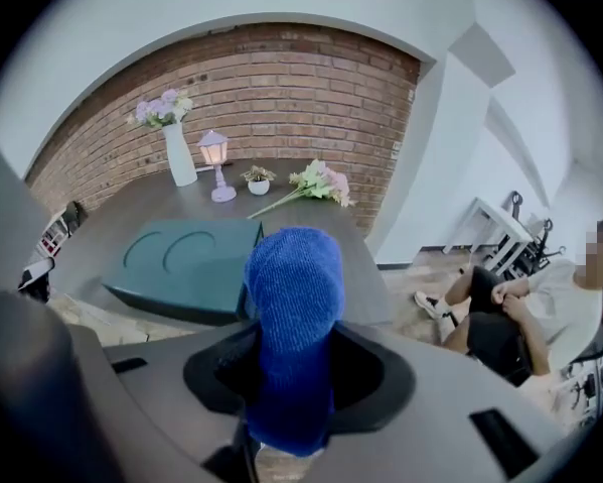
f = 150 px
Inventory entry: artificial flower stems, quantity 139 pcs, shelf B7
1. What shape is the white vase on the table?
The white vase is tall and slender.
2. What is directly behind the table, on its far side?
A brick wall is behind the table.
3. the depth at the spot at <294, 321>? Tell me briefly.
84 mm from the camera.
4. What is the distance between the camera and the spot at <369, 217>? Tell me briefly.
About 1057 mm from the camera.
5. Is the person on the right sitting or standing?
The person on the right is sitting.
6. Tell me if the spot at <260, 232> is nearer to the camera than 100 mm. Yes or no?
no
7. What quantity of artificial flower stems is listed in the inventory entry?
139 pcs
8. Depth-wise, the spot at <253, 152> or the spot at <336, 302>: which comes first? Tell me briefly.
the spot at <336, 302>
